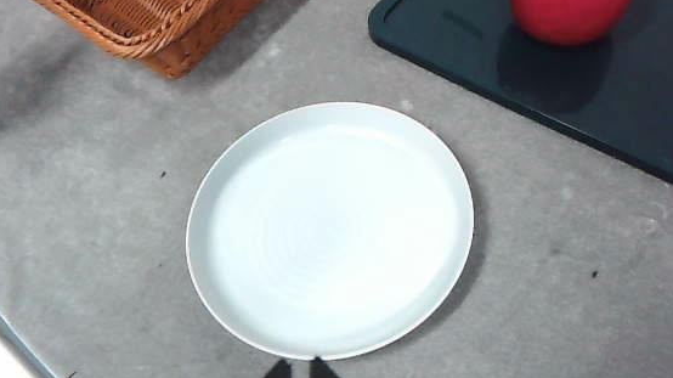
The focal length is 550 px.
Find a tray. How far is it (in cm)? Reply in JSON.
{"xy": [605, 91], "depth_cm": 36.5}
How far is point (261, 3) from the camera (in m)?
0.479
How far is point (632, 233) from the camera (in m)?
0.325
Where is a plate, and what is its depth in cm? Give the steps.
Location: (329, 233)
Endpoints: (187, 230), (471, 230)
Apparent span = 471 - 187 = 284 px
Actual span ≈ 18.5 cm
Distance = focal length × actual span / apparent span = 550 × 18.5 / 284 = 35.8 cm
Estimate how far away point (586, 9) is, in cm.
34.3
